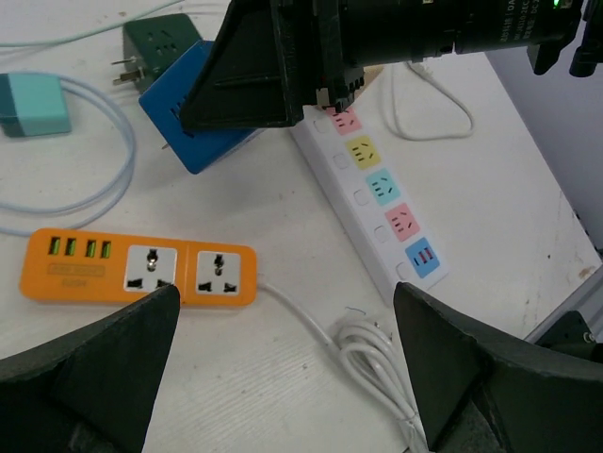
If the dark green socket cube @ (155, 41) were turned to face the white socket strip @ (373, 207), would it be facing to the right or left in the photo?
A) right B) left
A)
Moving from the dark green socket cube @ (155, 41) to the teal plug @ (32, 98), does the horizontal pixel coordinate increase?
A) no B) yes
A)
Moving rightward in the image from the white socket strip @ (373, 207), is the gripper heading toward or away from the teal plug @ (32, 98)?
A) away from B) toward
A)
